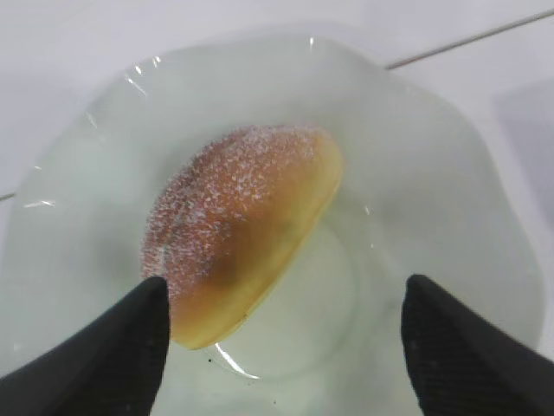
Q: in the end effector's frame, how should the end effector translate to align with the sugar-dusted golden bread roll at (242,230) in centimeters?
Left: 1.6 cm, then up: 0.0 cm.
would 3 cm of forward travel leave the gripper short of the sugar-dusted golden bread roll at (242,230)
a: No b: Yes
b
